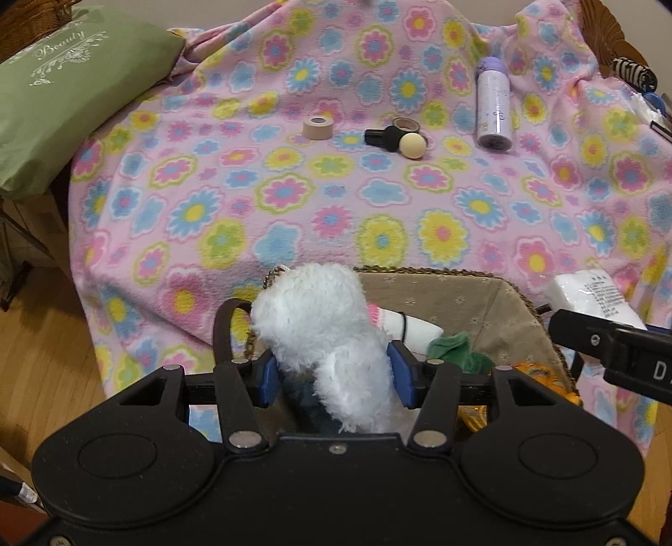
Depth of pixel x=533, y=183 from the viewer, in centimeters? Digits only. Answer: 38.8
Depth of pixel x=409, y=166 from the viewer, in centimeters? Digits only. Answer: 40.8
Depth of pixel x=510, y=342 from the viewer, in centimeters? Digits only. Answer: 25.2
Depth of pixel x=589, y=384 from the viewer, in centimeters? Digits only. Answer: 24.9
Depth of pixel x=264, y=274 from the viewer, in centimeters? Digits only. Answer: 28.8
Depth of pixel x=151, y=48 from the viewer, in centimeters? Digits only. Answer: 37.9
